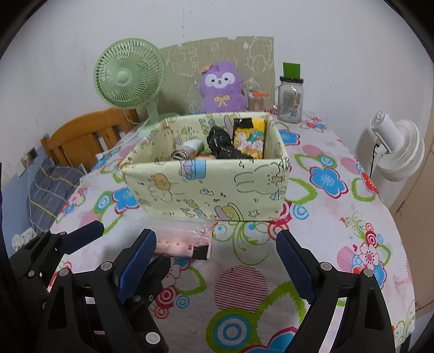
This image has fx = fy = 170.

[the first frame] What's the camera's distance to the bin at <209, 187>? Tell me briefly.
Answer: The camera depth at the bin at <209, 187> is 17.5cm.
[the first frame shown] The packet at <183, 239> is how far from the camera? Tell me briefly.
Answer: The packet at <183, 239> is at a depth of 20.0cm.
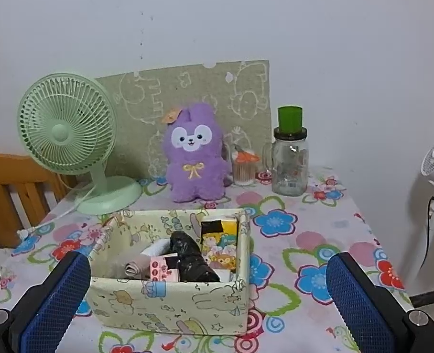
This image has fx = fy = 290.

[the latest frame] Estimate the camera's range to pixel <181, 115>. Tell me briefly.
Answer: Pixel <181, 115> has a depth from the camera of 67.6cm.
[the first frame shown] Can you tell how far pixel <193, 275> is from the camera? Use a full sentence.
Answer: From where the picture was taken, pixel <193, 275> is about 17.2cm away.
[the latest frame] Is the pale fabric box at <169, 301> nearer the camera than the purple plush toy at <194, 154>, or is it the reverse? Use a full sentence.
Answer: Looking at the pale fabric box at <169, 301> and the purple plush toy at <194, 154>, the camera sits closer to the pale fabric box.
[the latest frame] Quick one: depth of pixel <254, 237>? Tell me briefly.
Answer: Pixel <254, 237> has a depth from the camera of 50.8cm.
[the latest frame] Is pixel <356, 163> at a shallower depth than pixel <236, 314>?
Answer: no
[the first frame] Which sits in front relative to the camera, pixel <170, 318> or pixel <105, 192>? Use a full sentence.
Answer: For pixel <170, 318> versus pixel <105, 192>, closer to the camera is pixel <170, 318>.
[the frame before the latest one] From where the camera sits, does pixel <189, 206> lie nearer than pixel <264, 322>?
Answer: no
